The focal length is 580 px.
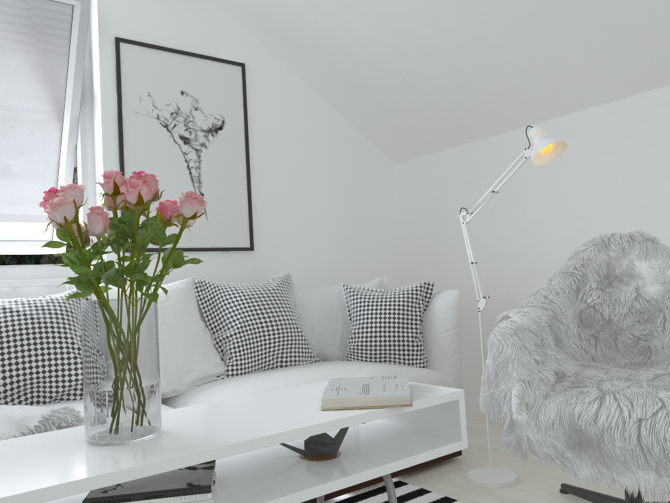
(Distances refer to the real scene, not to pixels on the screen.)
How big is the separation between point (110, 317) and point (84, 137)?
1.97 meters

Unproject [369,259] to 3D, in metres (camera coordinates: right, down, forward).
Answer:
(0.22, 0.05, 3.78)

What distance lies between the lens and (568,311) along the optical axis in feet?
7.08

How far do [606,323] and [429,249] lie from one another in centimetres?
169

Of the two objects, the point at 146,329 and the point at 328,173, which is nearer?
the point at 146,329

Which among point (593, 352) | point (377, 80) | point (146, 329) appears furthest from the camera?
point (377, 80)

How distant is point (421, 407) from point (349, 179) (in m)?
2.38

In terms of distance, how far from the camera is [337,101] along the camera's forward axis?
3618 mm

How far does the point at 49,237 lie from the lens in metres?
3.11

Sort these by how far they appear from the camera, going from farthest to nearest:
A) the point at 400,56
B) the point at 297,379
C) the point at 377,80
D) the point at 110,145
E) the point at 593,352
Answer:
the point at 377,80 > the point at 400,56 > the point at 110,145 > the point at 297,379 > the point at 593,352

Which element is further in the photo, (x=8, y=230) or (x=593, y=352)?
(x=8, y=230)

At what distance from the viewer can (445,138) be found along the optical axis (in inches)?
139

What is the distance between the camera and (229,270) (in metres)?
3.17

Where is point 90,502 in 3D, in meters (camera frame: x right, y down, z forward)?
(-0.50, 0.51, 1.18)

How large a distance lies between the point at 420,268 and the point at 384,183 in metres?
0.62

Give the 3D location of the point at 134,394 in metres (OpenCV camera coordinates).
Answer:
(-0.43, 0.31, 1.24)

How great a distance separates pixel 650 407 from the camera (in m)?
1.55

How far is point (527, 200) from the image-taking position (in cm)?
317

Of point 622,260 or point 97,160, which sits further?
point 97,160

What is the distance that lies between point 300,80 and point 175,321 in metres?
1.81

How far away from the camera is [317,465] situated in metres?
1.46

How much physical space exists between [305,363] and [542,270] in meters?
1.37

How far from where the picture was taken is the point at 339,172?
368 centimetres
